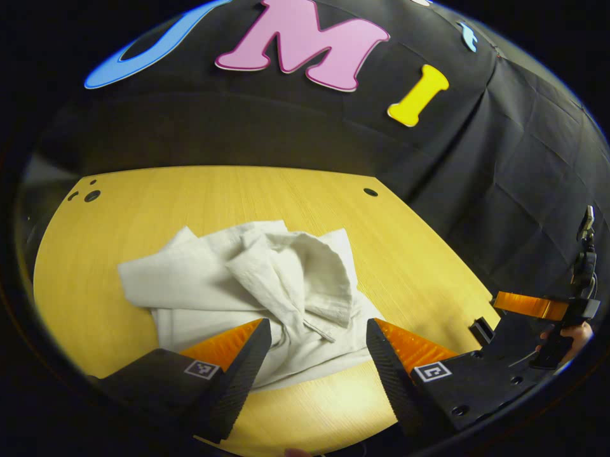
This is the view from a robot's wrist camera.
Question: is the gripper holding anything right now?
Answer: No, its fingers are open with nothing gripped between them, just over the edge of the white cloth.

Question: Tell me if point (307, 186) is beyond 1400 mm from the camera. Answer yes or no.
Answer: no

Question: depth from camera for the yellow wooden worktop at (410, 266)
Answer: 417 mm

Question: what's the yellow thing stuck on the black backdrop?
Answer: It's a yellow cutout of the letter I.

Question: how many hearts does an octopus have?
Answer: Three

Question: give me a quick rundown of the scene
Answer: A crumpled white cloth lies on a yellowish wooden table, with two black and orange gripper fingers reaching in from the bottom. Behind the table hangs a black backdrop with big colourful letters on it. Another gripper-like device is partly visible at the right edge.

